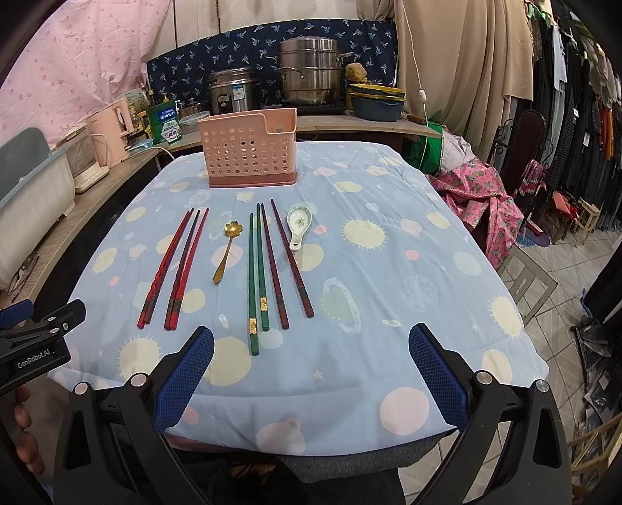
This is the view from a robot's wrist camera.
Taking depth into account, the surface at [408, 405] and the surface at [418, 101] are 138 centimetres apart.
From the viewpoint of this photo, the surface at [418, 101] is 100 centimetres away.
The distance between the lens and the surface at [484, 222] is 76 centimetres.
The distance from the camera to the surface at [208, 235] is 35 centimetres.
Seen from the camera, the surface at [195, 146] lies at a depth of 73 centimetres.
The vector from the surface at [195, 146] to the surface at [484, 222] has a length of 113 centimetres.
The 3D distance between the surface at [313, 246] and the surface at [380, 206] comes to 15 centimetres.
